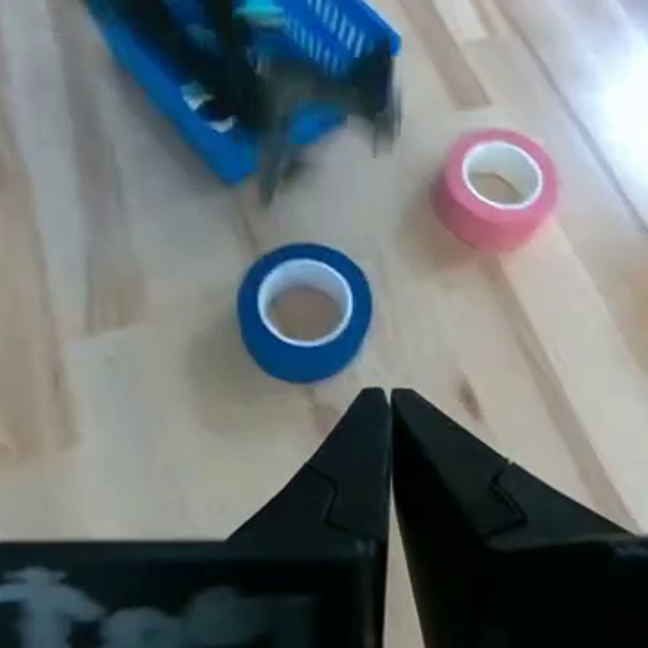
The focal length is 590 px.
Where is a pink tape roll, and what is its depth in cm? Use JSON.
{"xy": [494, 224], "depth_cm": 29.2}
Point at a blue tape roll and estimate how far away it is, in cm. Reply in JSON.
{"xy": [305, 263], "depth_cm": 26.9}
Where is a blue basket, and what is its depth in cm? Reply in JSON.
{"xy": [333, 27], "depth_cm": 31.0}
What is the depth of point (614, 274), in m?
0.314
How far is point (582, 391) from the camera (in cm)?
28.5
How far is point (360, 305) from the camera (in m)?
0.263
